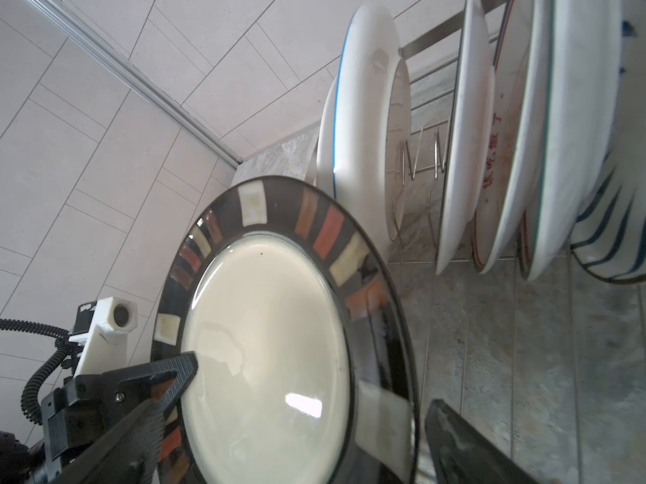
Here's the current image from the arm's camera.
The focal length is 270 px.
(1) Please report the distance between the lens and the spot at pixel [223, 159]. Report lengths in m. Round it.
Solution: 0.80 m
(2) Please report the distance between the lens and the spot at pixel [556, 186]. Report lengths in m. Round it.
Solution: 0.12 m
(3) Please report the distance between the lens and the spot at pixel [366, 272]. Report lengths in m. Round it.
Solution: 0.12 m
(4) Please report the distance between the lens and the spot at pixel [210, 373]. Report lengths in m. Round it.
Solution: 0.20 m
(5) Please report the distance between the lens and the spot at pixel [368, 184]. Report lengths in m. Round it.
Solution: 0.18 m
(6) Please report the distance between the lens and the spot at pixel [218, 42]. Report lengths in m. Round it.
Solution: 0.52 m
